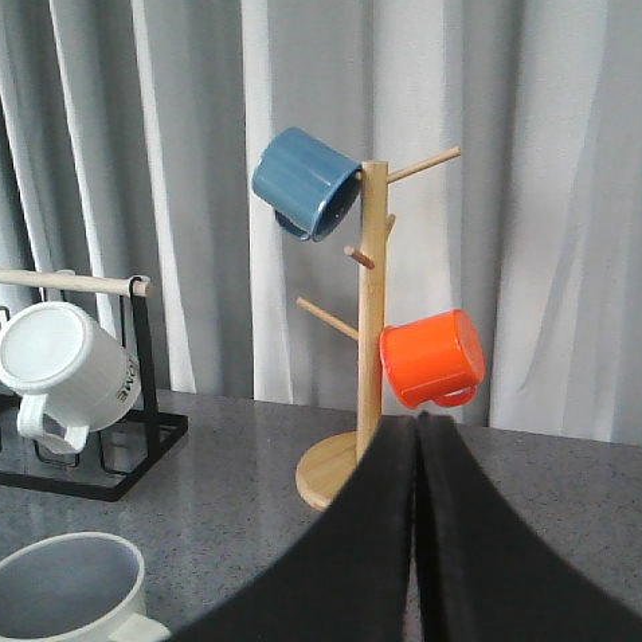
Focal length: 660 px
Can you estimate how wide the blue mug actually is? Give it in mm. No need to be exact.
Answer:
Around 83 mm.
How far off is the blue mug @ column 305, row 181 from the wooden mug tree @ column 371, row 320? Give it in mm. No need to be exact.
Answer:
Around 128 mm.
